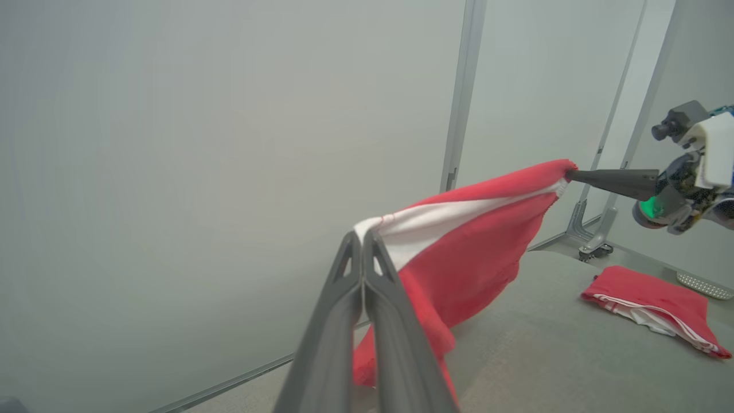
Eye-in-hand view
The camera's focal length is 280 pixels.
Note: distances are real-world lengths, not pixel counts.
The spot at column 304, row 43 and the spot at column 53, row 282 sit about 47.1 cm from each other.
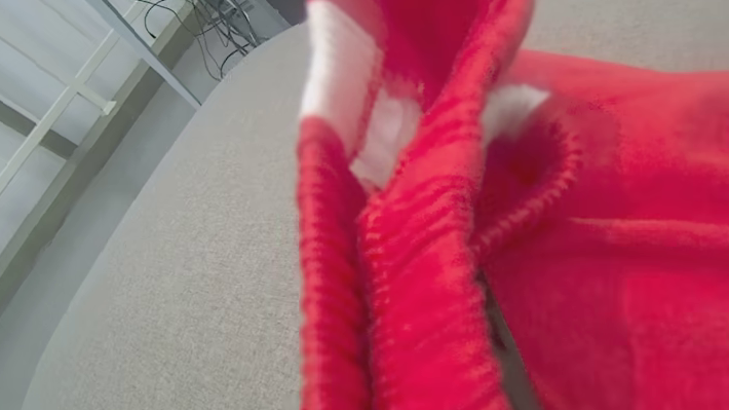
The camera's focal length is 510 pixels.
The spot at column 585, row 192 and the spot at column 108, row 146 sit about 175.5 cm from each other.
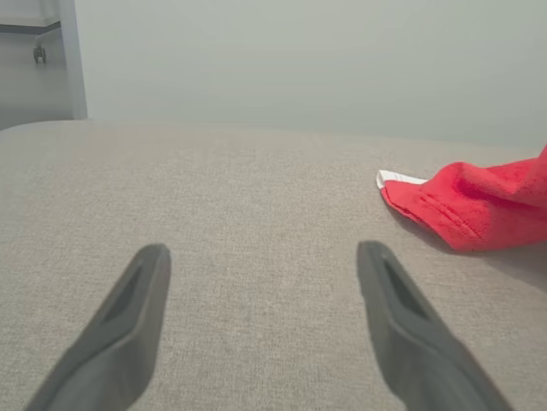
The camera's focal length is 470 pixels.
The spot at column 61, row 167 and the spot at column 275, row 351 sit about 28.3 cm from each other.
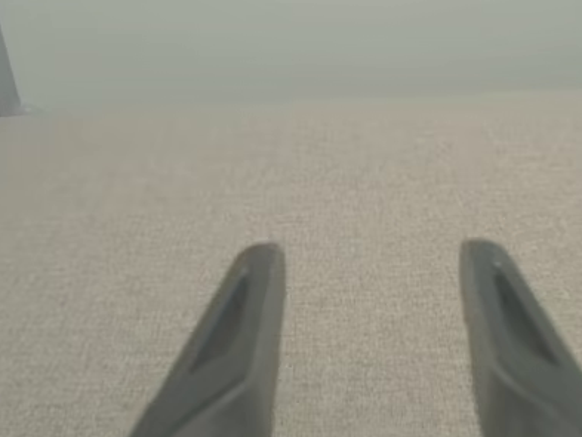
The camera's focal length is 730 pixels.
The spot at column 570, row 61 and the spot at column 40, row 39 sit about 55.6 cm from each other.
